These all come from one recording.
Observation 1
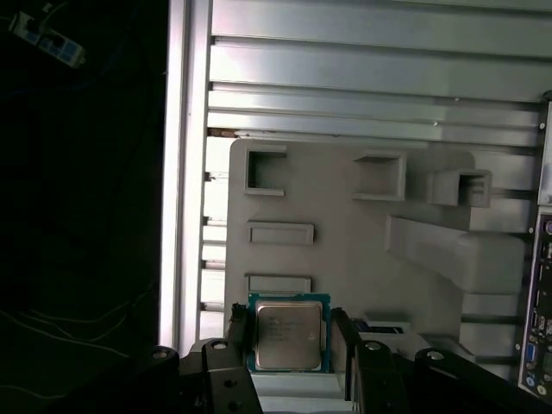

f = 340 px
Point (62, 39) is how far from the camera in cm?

108.4 centimetres

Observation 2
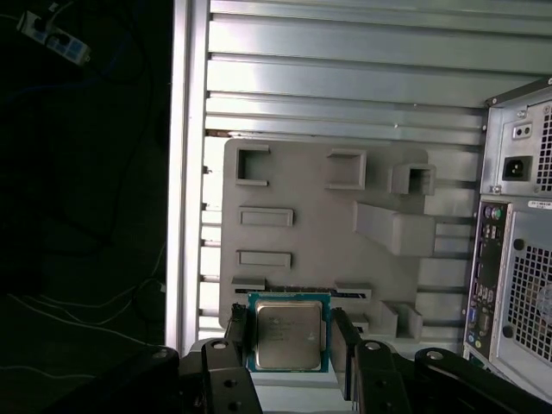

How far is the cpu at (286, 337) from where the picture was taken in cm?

15.2 centimetres

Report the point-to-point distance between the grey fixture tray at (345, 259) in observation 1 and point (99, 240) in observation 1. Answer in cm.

107.1 centimetres

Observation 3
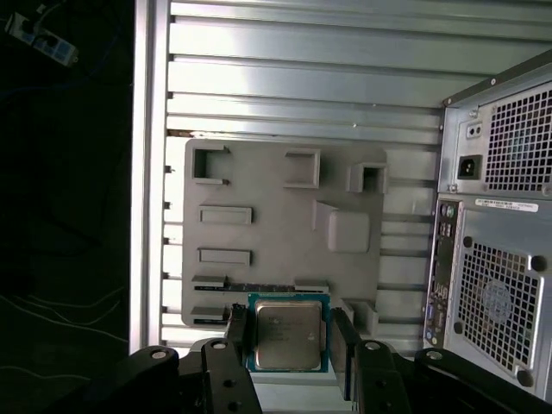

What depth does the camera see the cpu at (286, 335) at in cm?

15.4 centimetres

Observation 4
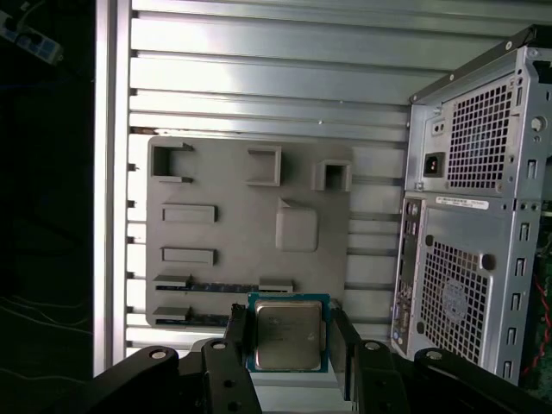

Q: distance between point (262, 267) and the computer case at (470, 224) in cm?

20.8 centimetres

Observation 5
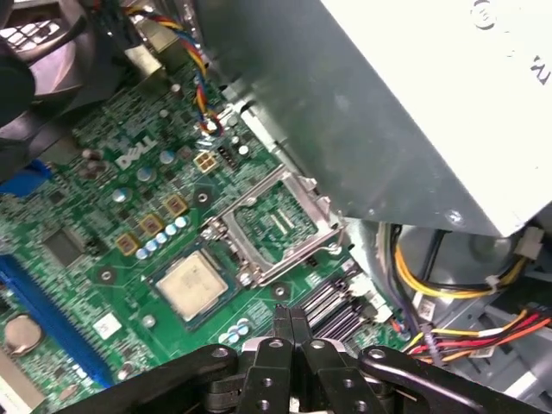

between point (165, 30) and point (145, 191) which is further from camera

point (145, 191)

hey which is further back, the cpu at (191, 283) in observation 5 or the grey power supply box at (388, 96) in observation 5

the cpu

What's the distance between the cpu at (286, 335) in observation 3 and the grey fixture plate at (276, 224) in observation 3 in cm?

22.4 centimetres

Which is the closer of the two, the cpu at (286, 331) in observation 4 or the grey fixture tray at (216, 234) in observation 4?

the cpu

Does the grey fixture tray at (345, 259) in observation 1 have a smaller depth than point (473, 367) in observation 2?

no

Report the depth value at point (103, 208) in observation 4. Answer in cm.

37.0 centimetres

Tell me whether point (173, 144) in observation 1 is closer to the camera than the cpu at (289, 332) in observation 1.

no

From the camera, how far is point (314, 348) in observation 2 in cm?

15.1 centimetres

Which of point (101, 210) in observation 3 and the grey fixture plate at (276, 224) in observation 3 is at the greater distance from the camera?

point (101, 210) in observation 3

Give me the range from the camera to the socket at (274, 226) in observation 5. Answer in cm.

21.3 centimetres

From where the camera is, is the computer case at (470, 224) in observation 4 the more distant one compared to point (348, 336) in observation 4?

yes

